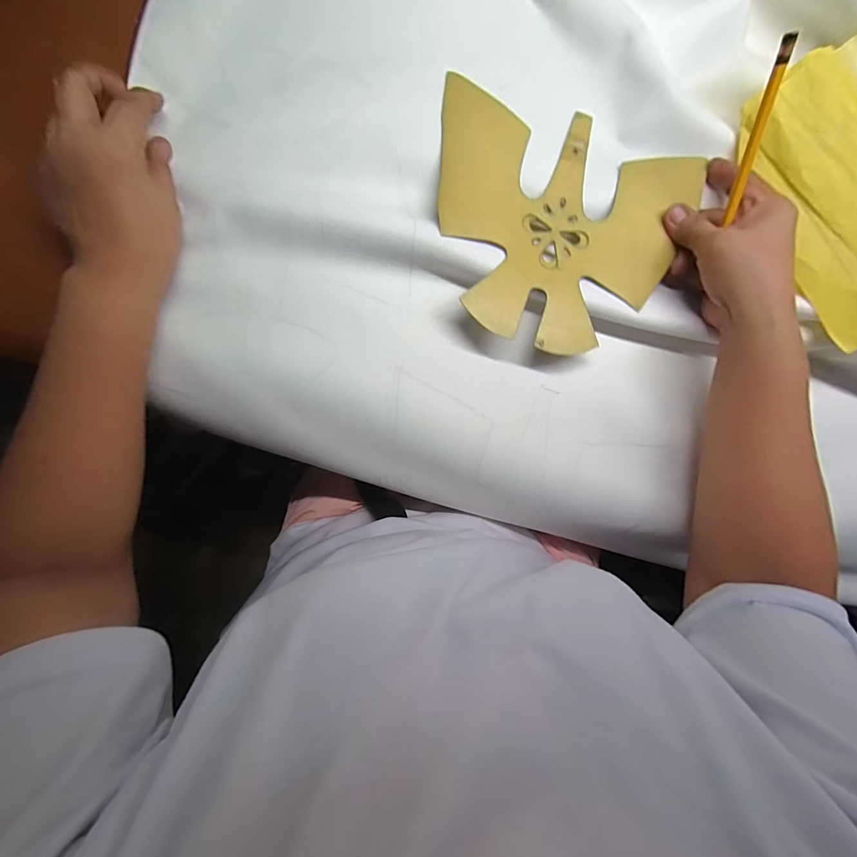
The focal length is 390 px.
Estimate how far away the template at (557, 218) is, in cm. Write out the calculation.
Opposite edges: (442, 110), (700, 204)
Real span ~ 22.6 cm
Span in pixels = sqrt((700 - 442)**2 + (204 - 110)**2) = 275 px
Distance from the camera = focal length * real span / span in pixels = 390 * 22.6 / 275 = 32.1 cm
